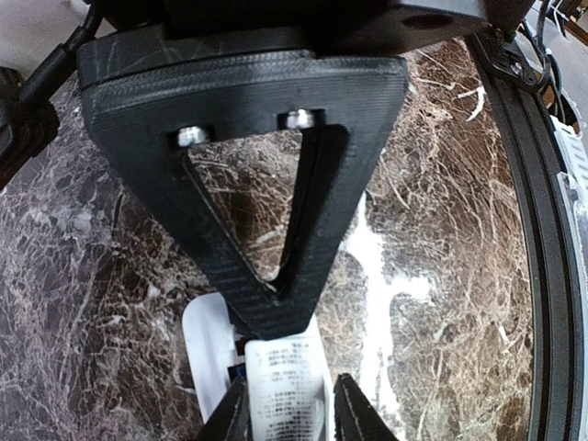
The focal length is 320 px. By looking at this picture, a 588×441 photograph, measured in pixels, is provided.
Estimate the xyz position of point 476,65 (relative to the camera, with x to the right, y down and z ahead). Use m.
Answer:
(0.167, -0.137, 0.218)

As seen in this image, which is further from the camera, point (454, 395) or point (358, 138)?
point (454, 395)

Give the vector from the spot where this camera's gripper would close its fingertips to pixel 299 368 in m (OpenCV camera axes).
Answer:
(0.001, -0.010, -0.005)

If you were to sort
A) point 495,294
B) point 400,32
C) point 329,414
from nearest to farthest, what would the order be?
point 400,32 < point 329,414 < point 495,294

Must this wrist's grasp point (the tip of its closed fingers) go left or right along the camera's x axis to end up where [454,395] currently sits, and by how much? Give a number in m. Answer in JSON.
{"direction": "right", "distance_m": 0.076}

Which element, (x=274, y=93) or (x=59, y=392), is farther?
(x=59, y=392)

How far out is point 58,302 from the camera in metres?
0.114

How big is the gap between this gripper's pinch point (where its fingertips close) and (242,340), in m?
0.024

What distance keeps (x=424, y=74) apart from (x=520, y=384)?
0.692 ft

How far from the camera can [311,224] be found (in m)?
0.074

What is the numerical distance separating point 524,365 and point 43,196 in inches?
10.77

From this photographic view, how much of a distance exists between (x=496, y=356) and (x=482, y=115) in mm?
164

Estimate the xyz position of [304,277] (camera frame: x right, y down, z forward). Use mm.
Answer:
(5, 15, 81)

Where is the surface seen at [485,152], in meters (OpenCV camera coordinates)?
(0.132, -0.046, 0.176)

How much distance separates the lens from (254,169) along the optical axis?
0.150 meters

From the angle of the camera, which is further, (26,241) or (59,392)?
(26,241)

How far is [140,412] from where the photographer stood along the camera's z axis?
10.3 cm

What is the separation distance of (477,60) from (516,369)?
251 mm

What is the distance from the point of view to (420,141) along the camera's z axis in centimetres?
17.1

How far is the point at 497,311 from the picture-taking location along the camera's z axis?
13.6 centimetres

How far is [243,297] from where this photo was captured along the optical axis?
80 millimetres

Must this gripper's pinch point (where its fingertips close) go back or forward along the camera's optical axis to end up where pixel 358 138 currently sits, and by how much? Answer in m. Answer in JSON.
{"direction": "back", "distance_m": 0.031}

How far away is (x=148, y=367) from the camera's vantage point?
111 millimetres

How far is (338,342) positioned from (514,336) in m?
0.102

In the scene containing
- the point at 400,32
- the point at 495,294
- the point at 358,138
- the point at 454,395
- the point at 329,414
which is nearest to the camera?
the point at 400,32

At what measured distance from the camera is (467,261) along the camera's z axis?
14.5 cm

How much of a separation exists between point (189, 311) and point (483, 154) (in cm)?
19.3
